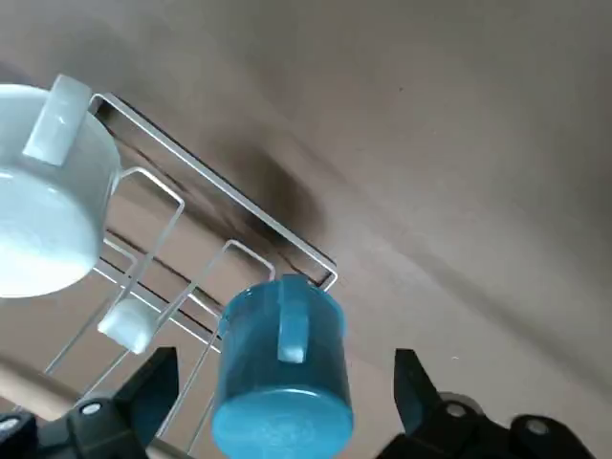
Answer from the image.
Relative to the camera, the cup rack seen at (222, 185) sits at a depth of 12 in.
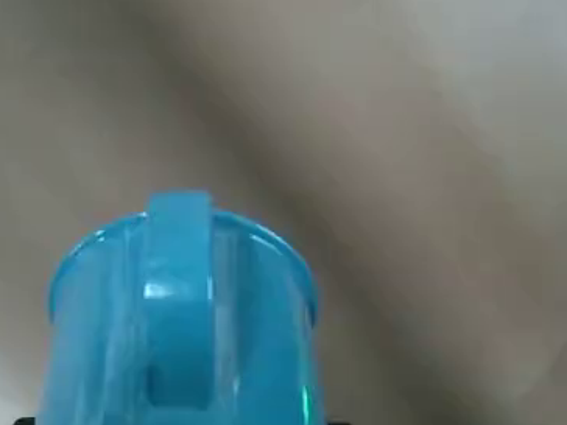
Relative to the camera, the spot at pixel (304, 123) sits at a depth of 21 in.
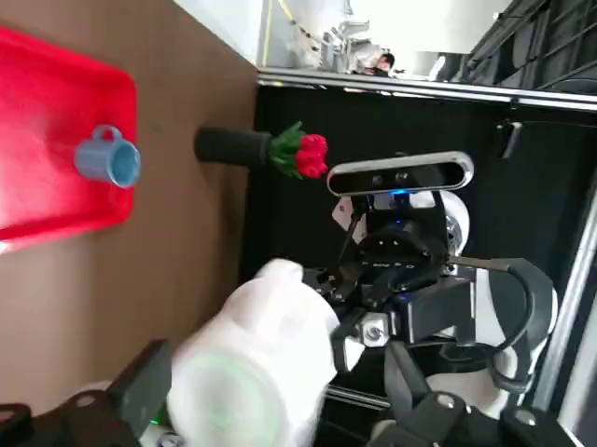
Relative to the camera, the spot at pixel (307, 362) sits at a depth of 8 in.
